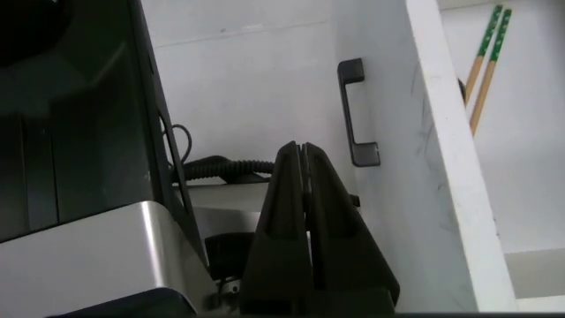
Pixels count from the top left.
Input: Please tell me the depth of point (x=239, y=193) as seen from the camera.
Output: It's about 19.4 inches away.
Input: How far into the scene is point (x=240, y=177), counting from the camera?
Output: About 19.9 inches from the camera.
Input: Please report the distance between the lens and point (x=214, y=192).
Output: Point (x=214, y=192) sits about 19.8 inches away.
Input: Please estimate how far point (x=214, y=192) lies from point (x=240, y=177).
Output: That's roughly 2.0 inches.
